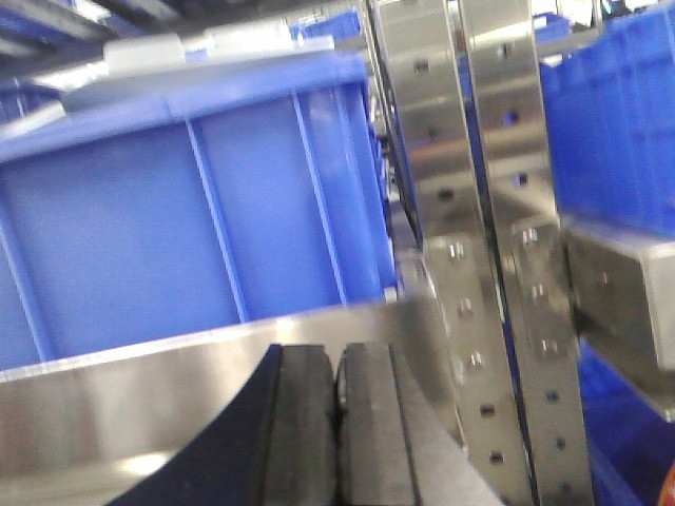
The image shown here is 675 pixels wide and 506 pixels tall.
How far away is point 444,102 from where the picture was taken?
36.9cm

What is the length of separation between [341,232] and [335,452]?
231 millimetres

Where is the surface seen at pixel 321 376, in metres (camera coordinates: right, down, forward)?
(-0.001, 0.027, 0.096)

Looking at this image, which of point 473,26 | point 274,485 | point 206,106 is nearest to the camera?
point 274,485

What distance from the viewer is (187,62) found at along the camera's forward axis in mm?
313

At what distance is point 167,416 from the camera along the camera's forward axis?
1.013ft

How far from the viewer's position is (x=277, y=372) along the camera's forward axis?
0.095m

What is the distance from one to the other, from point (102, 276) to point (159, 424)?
9.6 centimetres

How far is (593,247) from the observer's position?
0.356 m

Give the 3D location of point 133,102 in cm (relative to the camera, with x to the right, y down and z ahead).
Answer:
(-10.9, -7.2, 29.9)

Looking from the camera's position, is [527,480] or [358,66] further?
[527,480]

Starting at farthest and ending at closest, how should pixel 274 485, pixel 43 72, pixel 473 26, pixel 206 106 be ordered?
pixel 43 72, pixel 473 26, pixel 206 106, pixel 274 485

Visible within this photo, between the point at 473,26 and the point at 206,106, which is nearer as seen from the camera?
the point at 206,106

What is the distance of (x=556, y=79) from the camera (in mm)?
502

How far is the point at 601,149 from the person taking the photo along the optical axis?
439 millimetres

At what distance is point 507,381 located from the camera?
1.431ft

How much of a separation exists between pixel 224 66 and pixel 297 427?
0.273 metres

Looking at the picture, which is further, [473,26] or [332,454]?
[473,26]

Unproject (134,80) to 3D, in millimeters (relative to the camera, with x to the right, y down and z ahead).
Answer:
(-112, -88, 310)

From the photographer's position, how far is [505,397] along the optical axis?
440 mm

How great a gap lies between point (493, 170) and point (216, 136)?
206 millimetres

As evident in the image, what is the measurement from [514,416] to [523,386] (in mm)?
31

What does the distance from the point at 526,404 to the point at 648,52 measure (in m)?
0.283
